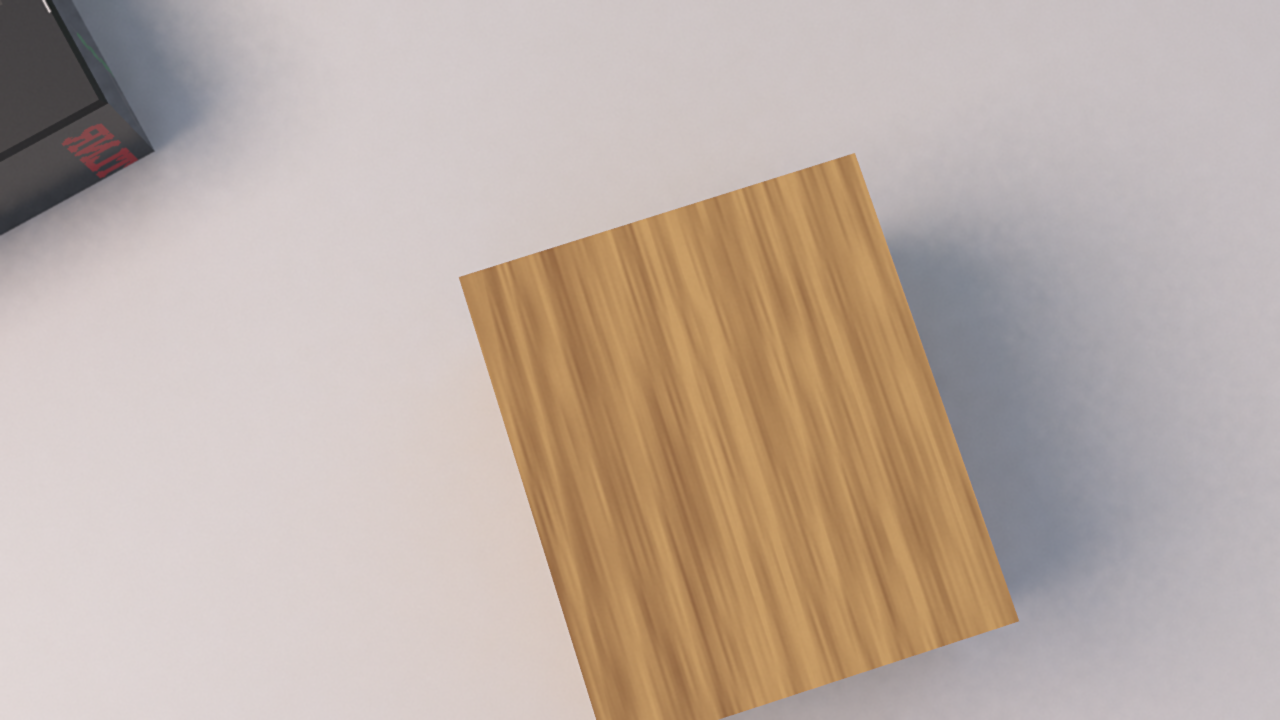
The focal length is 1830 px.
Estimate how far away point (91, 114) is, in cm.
24.7
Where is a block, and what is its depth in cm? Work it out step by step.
Pixel: (736, 450)
Edges: (664, 212), (813, 688)
Apparent size = sqrt((813 - 664)^2 + (688 - 212)^2) = 499 px
True size ≈ 6.0 cm
Distance from the camera = focal length * true size / apparent size = 1830 * 6.0 / 499 = 22.0 cm
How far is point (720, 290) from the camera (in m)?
0.222
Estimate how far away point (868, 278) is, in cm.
22.2
